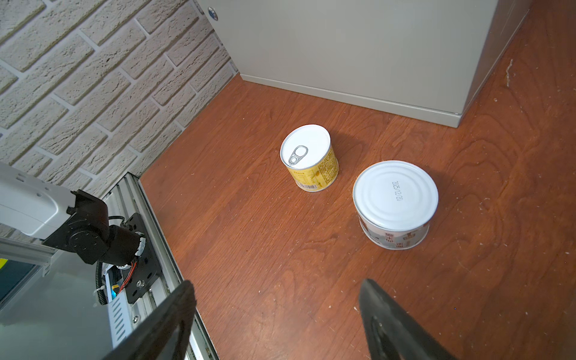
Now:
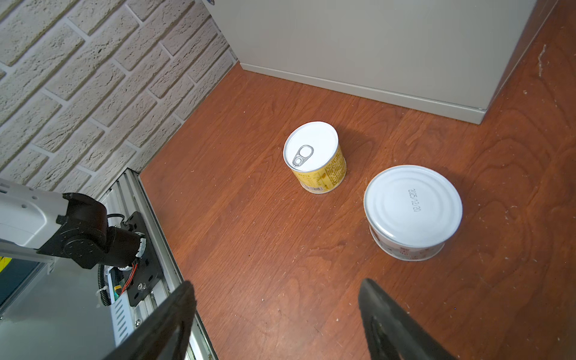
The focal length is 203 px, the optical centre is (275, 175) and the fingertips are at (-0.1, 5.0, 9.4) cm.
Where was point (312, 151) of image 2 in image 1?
[307, 151]
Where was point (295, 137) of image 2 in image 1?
[291, 138]
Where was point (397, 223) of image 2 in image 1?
[382, 211]
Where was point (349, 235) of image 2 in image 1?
[341, 229]
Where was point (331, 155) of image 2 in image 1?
[324, 153]
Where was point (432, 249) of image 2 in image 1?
[414, 235]
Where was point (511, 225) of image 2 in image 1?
[485, 215]
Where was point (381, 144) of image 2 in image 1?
[370, 146]
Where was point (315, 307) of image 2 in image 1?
[309, 296]
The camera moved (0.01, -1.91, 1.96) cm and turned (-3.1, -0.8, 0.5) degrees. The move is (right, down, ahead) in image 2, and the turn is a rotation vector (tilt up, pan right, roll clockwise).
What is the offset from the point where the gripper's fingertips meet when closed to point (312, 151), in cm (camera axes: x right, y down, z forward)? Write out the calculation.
Same point in image 1: (307, 151)
Lens distortion: small
Without the rotation = (307, 151) rotated by (3.1, 0.8, -0.5) degrees = (310, 139)
Disparity in y = 139 - 151 = -12 px
Pixels from centre = 139 - 175 = -36 px
Depth = (focal length · move down - pixels from centre · move ahead) / disparity = (203 · (-1.91) - (-36) · 1.96) / (-12) = (-387.73 - (-70.56)) / (-12) = -317.17 / (-12) = 26.4 cm
Right of the camera ≈ 4.8 cm
Down from the camera ≈ -2.9 cm
From the fingertips = (right, down, depth) - fingertips = (4.8, -2.9, 26.4) - (-0.1, 5.0, 9.4) = (4.9, -7.9, 17.0) cm
Between the fingers? no
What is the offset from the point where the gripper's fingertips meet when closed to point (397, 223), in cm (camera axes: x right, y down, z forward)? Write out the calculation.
Same point in image 1: (382, 211)
Lens distortion: small
Without the rotation = (382, 211) rotated by (3.1, 0.8, -0.5) degrees = (385, 199)
Disparity in y = 199 - 223 = -24 px
Pixels from centre = 199 - 175 = 24 px
Depth = (focal length · move down - pixels from centre · move ahead) / disparity = (203 · (-1.91) - 24 · 1.96) / (-24) = (-387.73 - 47.04) / (-24) = -434.77 / (-24) = 18.1 cm
Right of the camera ≈ 10.9 cm
Down from the camera ≈ 4.0 cm
From the fingertips = (right, down, depth) - fingertips = (10.9, 4.0, 18.1) - (-0.1, 5.0, 9.4) = (11.0, -1.0, 8.7) cm
Between the fingers? no
